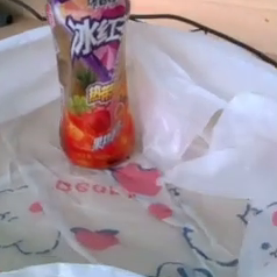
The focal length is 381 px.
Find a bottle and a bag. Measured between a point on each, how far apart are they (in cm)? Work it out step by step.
Bottle: at (88, 35), depth ≈ 26.2 cm
Bag: at (211, 174), depth ≈ 28.0 cm
Gap in the image plane ≈ 13.3 cm
Depth gap = 28.0 − 26.2 = 1.8 cm
Distance = √(gap in the image plane² + depth gap²) = √(13.3² + 1.8²) = 13.4 cm
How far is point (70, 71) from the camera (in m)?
0.282
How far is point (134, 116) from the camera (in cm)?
33.8
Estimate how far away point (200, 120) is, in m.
0.292
